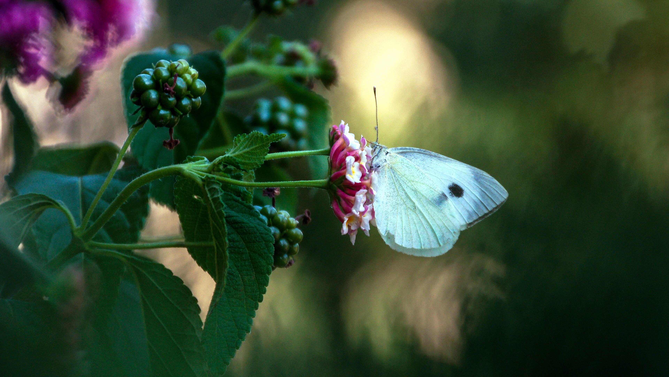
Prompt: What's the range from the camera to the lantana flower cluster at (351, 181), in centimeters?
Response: 14.8 cm.

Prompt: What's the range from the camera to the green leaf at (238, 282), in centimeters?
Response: 13.9 cm.

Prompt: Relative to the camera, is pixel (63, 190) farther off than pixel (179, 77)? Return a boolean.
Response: True

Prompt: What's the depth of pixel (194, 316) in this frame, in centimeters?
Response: 14.8 cm.

